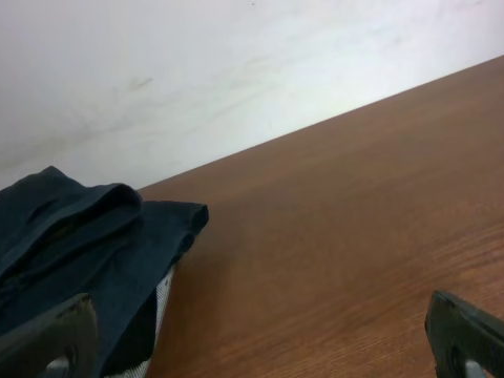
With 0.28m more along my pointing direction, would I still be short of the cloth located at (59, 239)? no
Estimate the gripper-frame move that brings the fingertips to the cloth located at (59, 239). You'd move 155mm left, 74mm down and 141mm forward.
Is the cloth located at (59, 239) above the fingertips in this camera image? Yes.
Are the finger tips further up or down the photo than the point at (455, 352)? The finger tips are further up in the photo.
